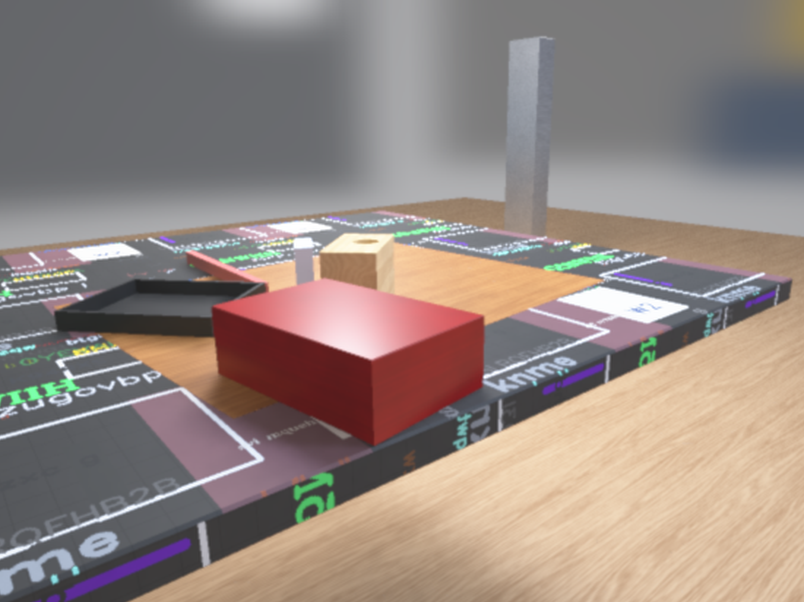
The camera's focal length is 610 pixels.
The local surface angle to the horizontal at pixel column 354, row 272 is 90°.
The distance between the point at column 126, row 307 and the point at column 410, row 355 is 41.3cm.
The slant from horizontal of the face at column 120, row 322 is 89°.
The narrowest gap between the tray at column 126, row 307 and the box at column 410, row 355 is 8.2cm.
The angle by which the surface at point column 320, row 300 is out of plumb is 90°.
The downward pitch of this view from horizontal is 16°.
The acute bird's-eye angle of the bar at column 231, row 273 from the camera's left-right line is 52°.
